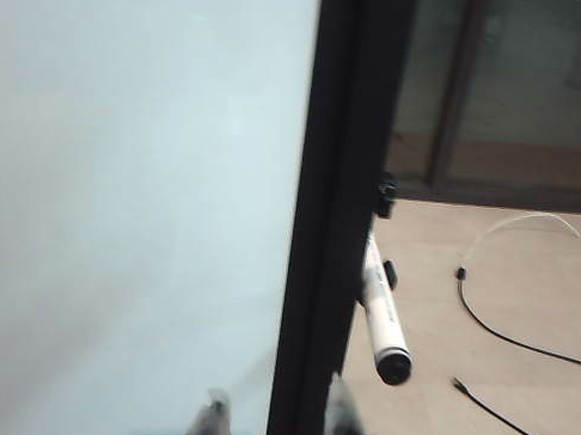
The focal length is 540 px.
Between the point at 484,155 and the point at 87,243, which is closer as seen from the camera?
the point at 87,243

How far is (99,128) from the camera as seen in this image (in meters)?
0.238

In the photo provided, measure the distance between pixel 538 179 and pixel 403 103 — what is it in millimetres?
668

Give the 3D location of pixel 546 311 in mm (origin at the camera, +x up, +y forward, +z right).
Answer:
(-289, 1634, 787)

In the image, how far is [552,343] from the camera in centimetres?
150.5

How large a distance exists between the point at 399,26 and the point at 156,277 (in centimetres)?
16.9

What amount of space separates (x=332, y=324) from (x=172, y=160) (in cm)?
11.6

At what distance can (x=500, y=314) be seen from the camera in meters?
1.590

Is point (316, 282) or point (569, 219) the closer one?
point (316, 282)

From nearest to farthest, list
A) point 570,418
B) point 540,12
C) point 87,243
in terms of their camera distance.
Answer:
1. point 87,243
2. point 570,418
3. point 540,12

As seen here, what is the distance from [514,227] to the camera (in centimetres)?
205.2

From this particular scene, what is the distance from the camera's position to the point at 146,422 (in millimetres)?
336

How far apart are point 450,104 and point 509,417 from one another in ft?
3.575

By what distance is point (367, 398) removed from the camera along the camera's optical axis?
1.275 m

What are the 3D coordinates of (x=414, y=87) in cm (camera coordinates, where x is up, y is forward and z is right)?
(46.3, 190.2, 44.1)

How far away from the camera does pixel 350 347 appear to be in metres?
1.408

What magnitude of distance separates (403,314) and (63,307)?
1.348 metres

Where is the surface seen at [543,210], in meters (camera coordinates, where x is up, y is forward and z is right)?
(0.026, 2.176, 1.039)

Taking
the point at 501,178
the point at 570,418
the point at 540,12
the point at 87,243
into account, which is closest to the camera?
the point at 87,243

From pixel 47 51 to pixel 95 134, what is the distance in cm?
3.7

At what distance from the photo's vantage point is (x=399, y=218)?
2.007 metres

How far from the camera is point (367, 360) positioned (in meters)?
1.376

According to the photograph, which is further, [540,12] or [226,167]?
[540,12]
